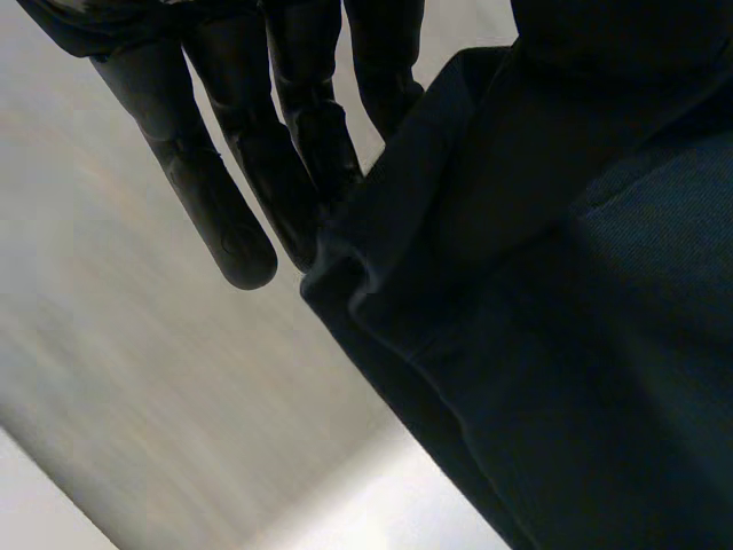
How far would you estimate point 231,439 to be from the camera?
57.2cm

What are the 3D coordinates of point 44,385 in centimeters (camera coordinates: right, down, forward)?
(-38.7, 12.8, 53.3)

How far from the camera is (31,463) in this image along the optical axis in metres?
0.529

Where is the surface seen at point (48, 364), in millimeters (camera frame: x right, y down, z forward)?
(-380, 103, 531)

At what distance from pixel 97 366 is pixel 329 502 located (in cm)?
33.6

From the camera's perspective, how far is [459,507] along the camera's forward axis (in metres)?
0.438

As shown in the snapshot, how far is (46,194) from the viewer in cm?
51.2

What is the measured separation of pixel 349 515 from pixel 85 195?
0.488 metres

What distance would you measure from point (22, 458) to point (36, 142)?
0.368 m

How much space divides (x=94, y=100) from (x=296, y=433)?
46.8cm

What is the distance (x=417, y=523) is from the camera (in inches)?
17.93

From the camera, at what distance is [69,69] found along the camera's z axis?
503mm

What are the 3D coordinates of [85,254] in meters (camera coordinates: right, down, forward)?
(-0.332, -0.028, 0.525)

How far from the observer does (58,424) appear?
538 millimetres

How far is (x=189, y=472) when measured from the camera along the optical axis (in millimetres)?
566

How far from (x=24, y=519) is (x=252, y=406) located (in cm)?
25.9

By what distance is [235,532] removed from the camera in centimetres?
58.2

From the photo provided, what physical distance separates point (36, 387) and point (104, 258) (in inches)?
6.94
